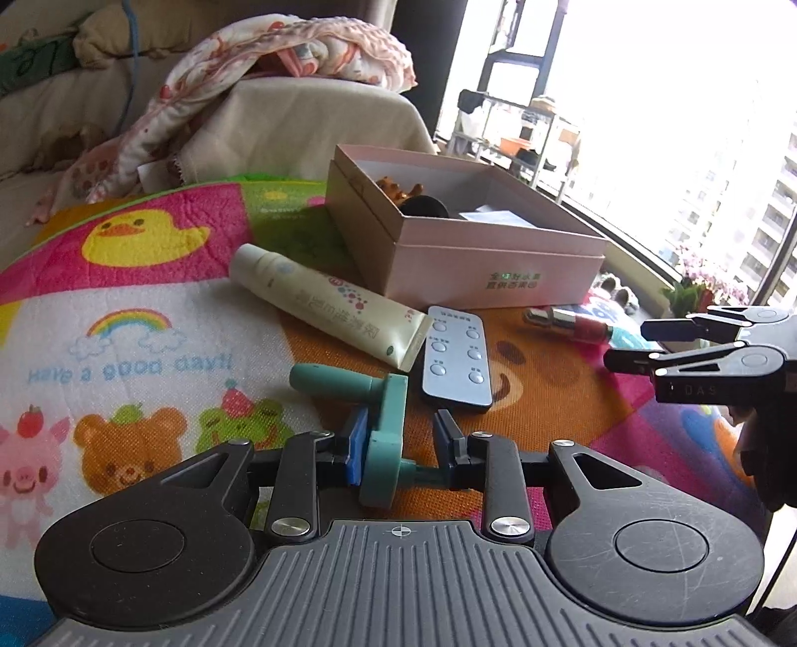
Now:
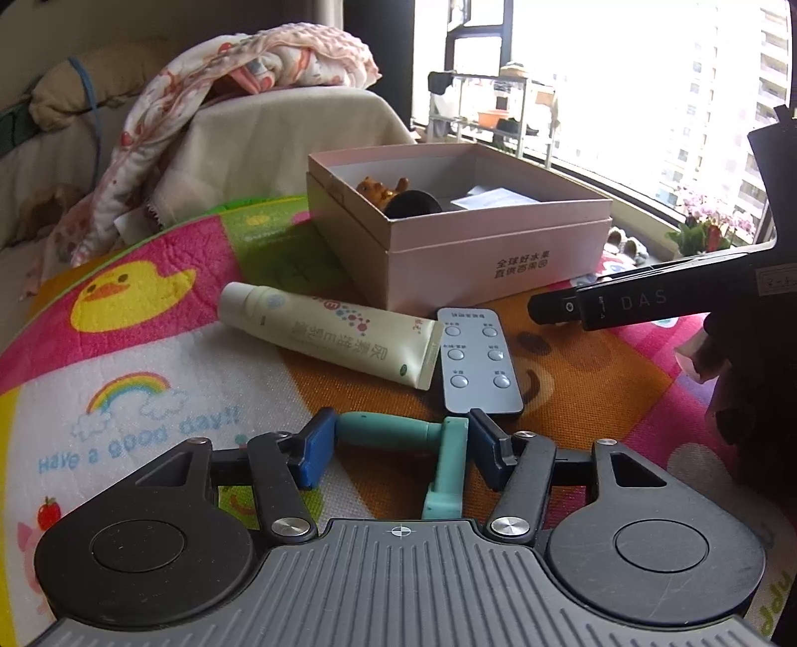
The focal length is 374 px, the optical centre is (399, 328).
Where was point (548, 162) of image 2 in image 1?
[559, 199]
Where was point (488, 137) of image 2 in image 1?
[506, 164]
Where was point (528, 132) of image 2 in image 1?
[546, 166]
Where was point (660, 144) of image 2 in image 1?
[672, 202]
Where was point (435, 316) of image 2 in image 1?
[426, 311]
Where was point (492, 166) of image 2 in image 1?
[505, 190]
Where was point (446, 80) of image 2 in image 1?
[476, 100]
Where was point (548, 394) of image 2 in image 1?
[516, 398]
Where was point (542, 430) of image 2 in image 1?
[504, 430]
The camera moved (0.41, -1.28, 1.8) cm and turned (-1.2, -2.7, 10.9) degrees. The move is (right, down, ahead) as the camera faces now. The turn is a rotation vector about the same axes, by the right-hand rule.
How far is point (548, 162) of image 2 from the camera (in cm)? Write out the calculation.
In image 1: (559, 199)
Lens distortion: too large to triangulate
Depth ≈ 198.7 cm
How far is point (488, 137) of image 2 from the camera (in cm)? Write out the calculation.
In image 1: (506, 164)
Lens distortion: too large to triangulate
Depth ≈ 228.7 cm
